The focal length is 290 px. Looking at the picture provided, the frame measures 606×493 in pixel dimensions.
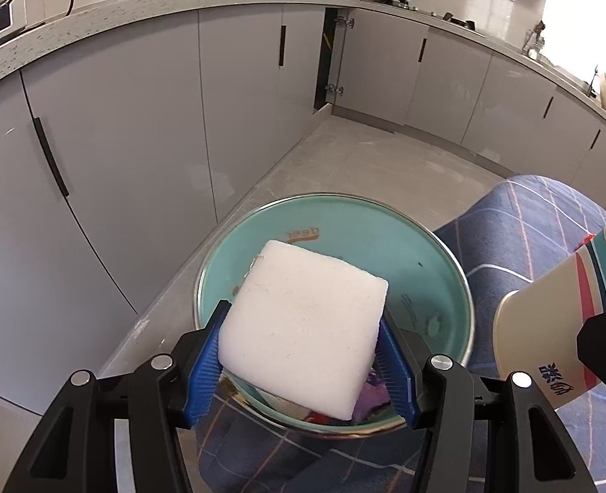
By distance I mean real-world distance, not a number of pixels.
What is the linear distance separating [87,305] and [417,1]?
2370mm

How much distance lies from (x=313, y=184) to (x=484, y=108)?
1120mm

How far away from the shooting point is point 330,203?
0.291m

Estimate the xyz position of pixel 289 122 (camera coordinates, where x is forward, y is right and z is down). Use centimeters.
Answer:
(115.2, -5.5, -52.0)

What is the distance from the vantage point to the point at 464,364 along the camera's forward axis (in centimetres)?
17.5

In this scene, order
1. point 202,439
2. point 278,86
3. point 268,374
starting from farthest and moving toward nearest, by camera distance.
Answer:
1. point 278,86
2. point 202,439
3. point 268,374

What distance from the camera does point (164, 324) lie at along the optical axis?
74.0cm

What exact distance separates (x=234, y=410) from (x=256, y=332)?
1.025 feet

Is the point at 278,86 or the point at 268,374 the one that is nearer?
the point at 268,374

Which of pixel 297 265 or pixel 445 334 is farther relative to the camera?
pixel 445 334

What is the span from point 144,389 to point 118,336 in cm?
74.5

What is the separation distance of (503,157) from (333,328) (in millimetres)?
1910

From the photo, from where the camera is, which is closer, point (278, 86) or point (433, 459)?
point (433, 459)

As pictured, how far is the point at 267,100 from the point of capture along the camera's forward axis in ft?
2.930

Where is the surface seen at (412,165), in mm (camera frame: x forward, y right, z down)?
(1479, 602, -438)

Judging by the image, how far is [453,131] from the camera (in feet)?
4.918

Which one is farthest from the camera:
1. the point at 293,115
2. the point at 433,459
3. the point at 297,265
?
the point at 293,115

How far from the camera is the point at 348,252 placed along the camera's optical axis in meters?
0.335

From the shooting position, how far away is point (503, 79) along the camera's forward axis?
112.2 cm

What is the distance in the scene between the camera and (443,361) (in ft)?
0.248

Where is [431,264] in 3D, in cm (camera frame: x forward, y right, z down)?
(26.1, 12.4, 1.8)

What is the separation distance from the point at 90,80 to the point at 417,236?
0.512m

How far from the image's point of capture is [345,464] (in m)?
0.229
